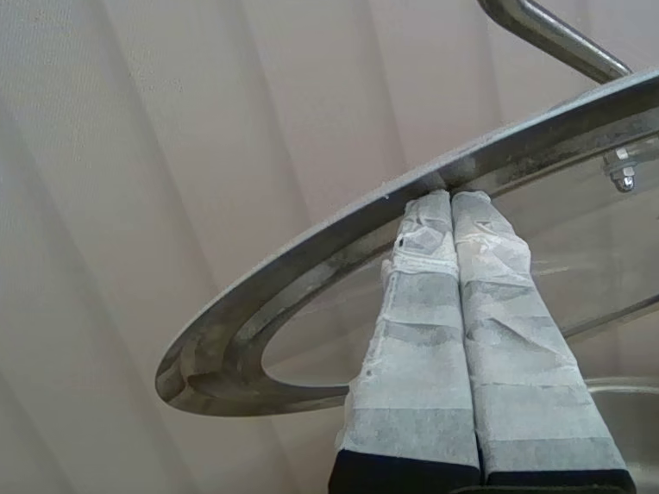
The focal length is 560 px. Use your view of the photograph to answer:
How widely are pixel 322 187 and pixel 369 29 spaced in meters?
0.10

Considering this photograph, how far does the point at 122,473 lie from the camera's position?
1.440 ft

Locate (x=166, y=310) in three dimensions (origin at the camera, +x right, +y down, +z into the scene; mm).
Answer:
(-108, 43, 400)

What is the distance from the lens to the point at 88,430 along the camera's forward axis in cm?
42.3

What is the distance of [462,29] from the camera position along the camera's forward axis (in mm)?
353

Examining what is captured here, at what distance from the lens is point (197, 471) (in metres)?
0.45

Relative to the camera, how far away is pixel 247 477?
0.45 metres

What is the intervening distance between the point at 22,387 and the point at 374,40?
328 mm

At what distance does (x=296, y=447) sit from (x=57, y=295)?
0.21 metres

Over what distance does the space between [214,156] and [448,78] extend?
0.16 meters

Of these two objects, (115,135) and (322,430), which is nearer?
(115,135)

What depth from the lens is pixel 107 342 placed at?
15.86 inches

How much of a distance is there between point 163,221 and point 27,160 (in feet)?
0.27

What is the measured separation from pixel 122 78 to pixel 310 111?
4.33 inches

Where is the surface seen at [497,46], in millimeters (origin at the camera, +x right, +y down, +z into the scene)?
(111, -133, 360)

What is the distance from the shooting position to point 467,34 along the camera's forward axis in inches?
13.96

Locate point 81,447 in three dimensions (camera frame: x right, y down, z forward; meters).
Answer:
(-0.175, 0.143, 0.428)

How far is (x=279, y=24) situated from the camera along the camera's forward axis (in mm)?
341

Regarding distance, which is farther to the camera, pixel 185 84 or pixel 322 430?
pixel 322 430

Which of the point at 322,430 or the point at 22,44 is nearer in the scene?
the point at 22,44

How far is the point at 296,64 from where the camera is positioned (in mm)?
351
